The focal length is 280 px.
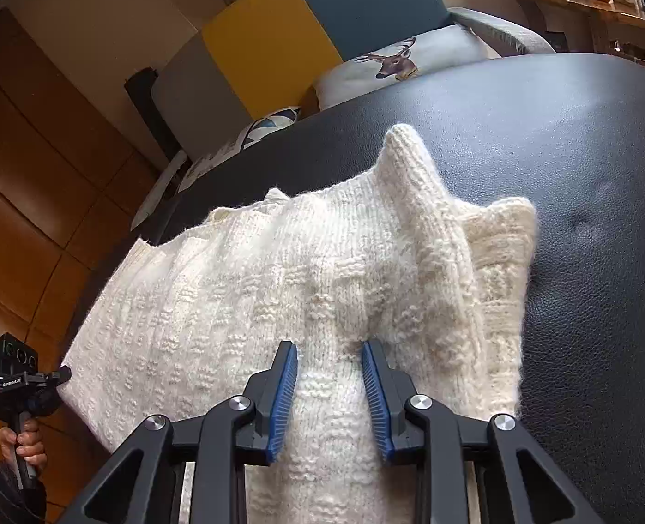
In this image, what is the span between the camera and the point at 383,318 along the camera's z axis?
0.376 ft

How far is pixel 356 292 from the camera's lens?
4.94 inches

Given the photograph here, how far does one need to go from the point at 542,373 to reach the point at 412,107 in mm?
285

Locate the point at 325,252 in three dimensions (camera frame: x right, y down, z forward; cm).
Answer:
(0.2, -0.5, 14.4)

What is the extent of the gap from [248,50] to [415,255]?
3.186ft

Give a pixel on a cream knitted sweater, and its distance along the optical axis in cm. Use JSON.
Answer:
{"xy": [251, 300], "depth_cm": 14.5}

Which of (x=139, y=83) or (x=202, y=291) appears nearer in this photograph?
(x=202, y=291)

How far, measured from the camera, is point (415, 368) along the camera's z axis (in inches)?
3.83

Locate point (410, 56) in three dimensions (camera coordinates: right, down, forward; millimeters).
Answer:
(207, -495, 526)

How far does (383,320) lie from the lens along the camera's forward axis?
0.114 metres

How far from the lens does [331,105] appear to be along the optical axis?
637 mm

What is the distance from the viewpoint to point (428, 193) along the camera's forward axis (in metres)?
0.120

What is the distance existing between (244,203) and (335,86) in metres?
0.514

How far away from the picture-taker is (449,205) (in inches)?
4.52

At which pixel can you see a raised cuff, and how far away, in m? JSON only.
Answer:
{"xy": [403, 139], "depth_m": 0.143}

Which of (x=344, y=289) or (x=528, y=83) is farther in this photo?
(x=528, y=83)

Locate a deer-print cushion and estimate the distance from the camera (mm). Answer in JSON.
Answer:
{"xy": [408, 60], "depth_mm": 528}

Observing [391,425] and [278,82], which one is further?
[278,82]

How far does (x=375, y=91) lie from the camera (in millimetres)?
346

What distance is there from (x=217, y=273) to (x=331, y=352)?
3.76 inches
